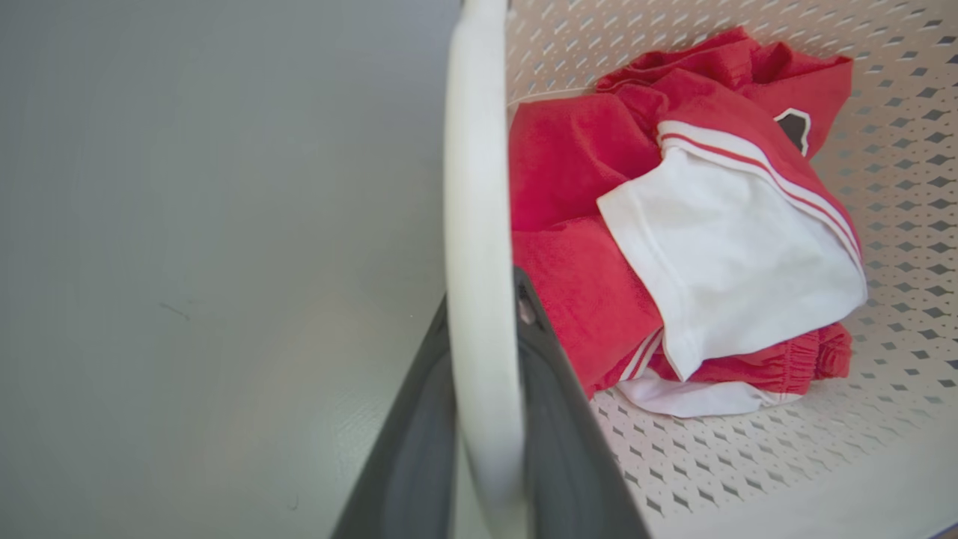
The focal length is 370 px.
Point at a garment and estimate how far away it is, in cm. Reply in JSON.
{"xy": [730, 88], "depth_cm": 16.0}
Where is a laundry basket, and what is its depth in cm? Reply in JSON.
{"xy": [833, 465], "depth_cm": 13.8}
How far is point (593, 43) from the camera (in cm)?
16.2
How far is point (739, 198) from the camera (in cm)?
15.0
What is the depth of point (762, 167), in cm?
15.0
